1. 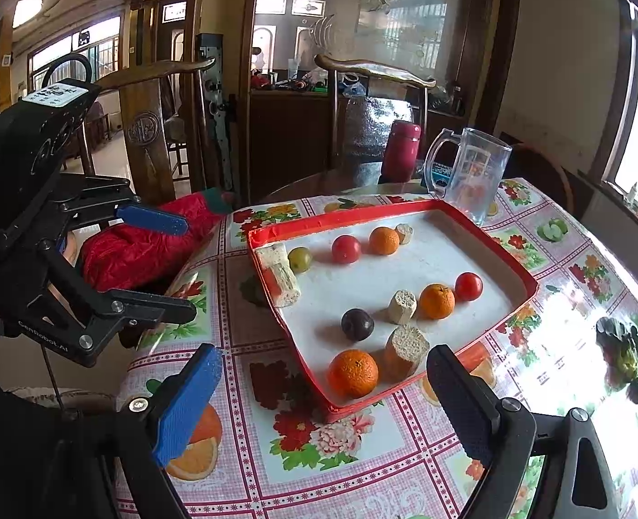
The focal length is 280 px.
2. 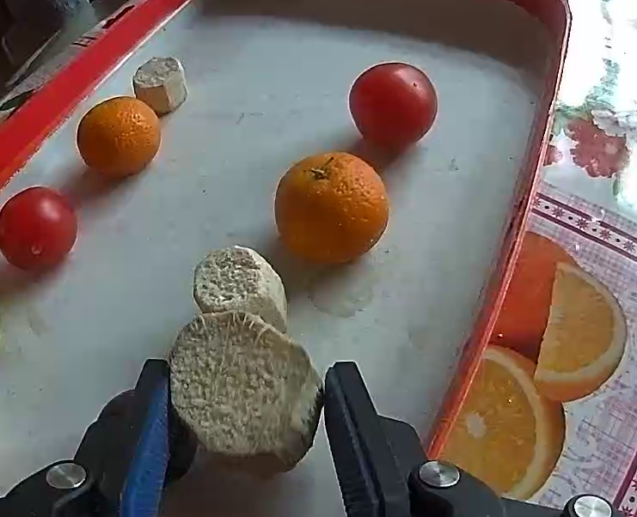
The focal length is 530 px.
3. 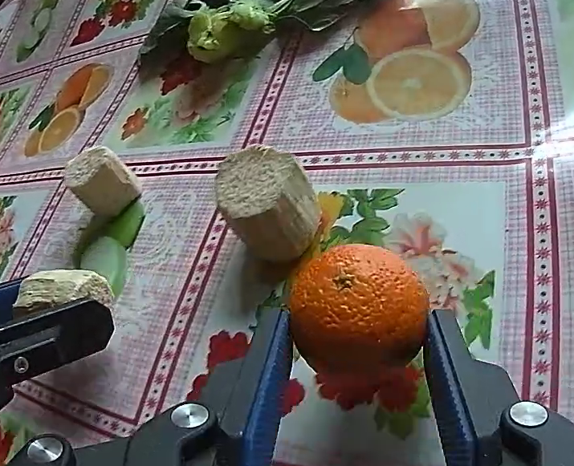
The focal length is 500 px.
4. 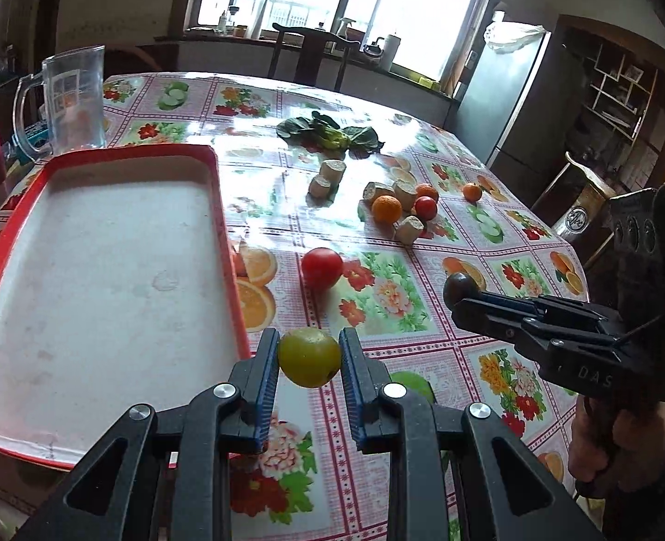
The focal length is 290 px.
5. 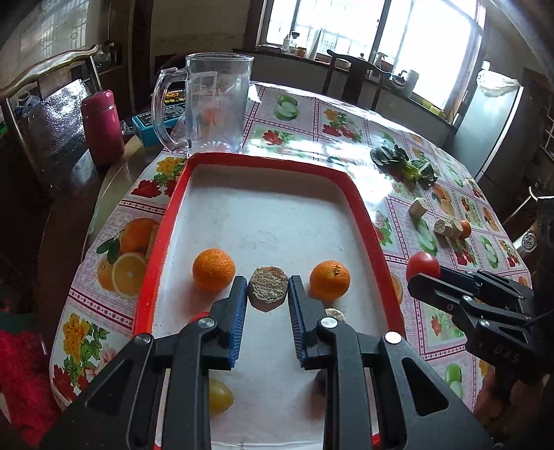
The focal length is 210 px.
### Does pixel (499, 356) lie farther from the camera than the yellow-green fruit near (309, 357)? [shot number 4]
Yes.

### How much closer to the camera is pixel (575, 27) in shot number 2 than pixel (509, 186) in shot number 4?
1.166 metres.

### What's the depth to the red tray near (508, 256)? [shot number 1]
0.305 metres.

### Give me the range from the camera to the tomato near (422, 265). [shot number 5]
0.125 metres.

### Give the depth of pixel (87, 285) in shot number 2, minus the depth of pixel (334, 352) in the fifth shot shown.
0.115 metres.

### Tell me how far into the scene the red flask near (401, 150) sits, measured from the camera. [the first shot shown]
0.536 metres.

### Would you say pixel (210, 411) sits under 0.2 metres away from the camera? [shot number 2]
Yes.

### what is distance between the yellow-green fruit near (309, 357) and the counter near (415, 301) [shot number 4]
0.167 metres.

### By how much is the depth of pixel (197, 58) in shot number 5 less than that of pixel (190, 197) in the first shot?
0.562 metres.

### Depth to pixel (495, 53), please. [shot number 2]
0.220 metres.

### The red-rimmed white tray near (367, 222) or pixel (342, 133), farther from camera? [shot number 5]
Pixel (342, 133).

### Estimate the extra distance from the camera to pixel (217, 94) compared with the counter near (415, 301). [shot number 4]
0.145 metres.

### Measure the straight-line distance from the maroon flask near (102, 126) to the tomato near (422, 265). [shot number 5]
0.448 metres.

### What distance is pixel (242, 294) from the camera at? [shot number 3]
0.177 metres.

